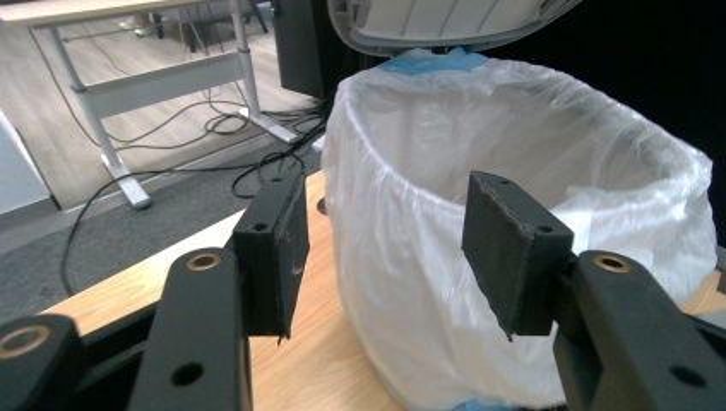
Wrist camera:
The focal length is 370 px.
- Tell me whether the spot at (64, 146) is closer to the camera than the spot at (77, 232). (Y/N)
- N.
- Work out which of the spot at (545, 237) and the spot at (612, 213) is closer to the camera.
- The spot at (545, 237).
- How far from the spot at (545, 237) is the spot at (120, 81)?
- 6 feet.
